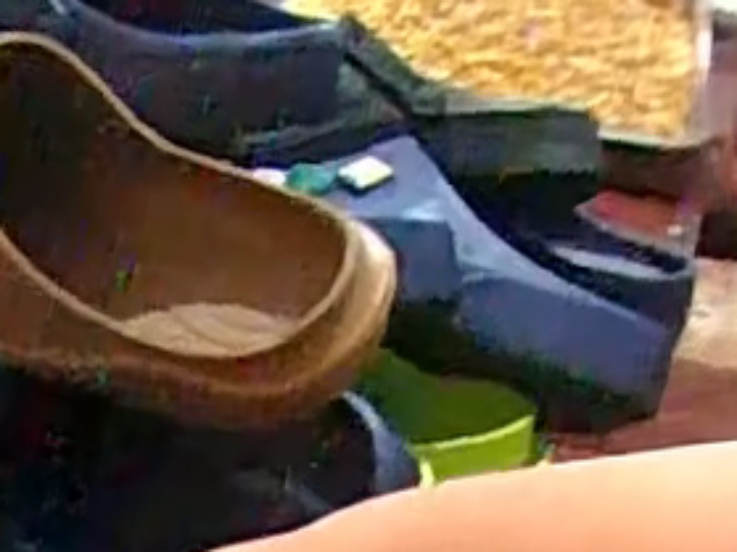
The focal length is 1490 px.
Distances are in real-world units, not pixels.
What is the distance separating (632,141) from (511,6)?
0.16m

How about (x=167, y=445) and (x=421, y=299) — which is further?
(x=421, y=299)

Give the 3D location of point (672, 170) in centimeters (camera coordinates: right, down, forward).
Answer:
(23.3, -8.1, 114.7)

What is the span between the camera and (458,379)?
2.387 feet

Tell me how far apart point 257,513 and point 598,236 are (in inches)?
19.65

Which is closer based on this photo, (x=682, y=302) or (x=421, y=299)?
(x=421, y=299)

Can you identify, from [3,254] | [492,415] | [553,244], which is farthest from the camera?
[553,244]

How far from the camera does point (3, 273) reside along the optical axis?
0.50 meters

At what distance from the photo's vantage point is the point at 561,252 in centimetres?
98.1

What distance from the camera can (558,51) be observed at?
3.988ft

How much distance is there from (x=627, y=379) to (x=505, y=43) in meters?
0.49

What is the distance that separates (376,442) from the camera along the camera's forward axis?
58.0 centimetres

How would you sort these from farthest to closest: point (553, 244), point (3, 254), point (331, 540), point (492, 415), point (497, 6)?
point (497, 6), point (553, 244), point (492, 415), point (3, 254), point (331, 540)

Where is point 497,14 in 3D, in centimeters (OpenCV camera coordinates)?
(10.6, -21.4, 121.5)

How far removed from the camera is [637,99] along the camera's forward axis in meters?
1.21

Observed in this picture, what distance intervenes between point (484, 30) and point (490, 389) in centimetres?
52.8

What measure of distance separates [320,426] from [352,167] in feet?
0.67

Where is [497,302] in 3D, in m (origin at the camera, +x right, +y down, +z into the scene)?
(0.061, 0.012, 0.705)

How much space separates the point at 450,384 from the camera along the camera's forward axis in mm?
727

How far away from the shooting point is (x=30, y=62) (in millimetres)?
532

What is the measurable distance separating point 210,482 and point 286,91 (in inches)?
11.70

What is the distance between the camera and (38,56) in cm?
53.0
